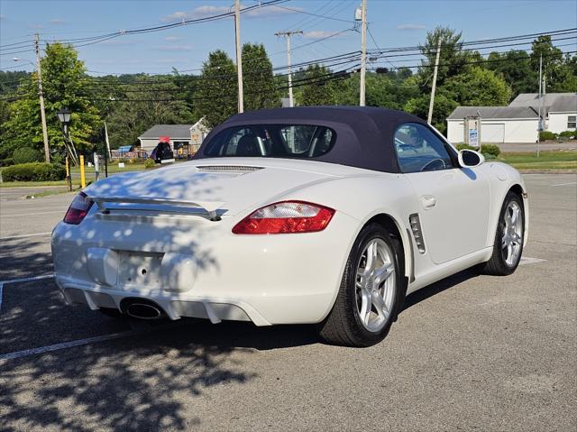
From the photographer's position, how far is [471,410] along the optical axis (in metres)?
3.18

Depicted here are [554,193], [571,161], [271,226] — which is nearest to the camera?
[271,226]

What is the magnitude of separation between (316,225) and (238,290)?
580 millimetres

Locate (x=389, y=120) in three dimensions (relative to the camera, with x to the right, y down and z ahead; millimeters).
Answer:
(769, -731, 4926)

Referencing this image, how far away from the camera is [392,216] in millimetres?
4246

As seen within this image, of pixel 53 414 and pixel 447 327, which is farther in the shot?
pixel 447 327

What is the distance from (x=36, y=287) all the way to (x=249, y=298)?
340 centimetres

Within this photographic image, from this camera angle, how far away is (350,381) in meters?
3.56

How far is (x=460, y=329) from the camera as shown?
4516mm

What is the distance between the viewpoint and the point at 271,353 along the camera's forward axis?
4074mm

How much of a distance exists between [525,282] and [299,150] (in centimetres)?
264

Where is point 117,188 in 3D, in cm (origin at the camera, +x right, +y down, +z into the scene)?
(-111, -18, 420)

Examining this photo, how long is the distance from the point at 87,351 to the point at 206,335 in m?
0.80

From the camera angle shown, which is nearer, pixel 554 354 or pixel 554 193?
pixel 554 354

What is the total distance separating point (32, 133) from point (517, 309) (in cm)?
6478

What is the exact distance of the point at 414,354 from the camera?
3998mm

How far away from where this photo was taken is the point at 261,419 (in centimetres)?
311

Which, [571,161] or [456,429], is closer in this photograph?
[456,429]

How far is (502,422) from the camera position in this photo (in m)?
3.05

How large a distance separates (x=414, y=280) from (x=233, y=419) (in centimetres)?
193

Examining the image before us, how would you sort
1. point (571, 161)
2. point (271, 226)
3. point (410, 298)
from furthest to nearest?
1. point (571, 161)
2. point (410, 298)
3. point (271, 226)

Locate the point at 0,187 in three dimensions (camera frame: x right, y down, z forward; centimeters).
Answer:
(-1566, -157, 3500)

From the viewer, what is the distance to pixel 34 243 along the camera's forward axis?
29.9ft
